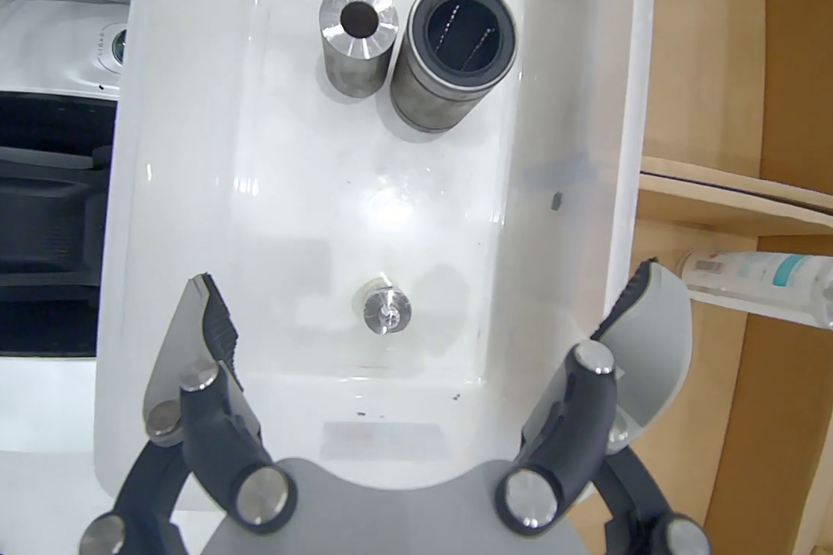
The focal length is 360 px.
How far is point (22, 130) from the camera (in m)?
0.454
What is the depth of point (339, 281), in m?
0.227
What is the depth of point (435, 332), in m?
0.239
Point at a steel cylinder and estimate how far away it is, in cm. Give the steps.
Position in the image: (459, 45)
Endpoints: (402, 43), (507, 72)
Apparent size = √((507 - 402)² + (72 - 43)²) = 109 px
Actual size ≈ 5.0 cm
Depth = focal length × actual size / apparent size = 360 × 5.0 / 109 = 16.5 cm
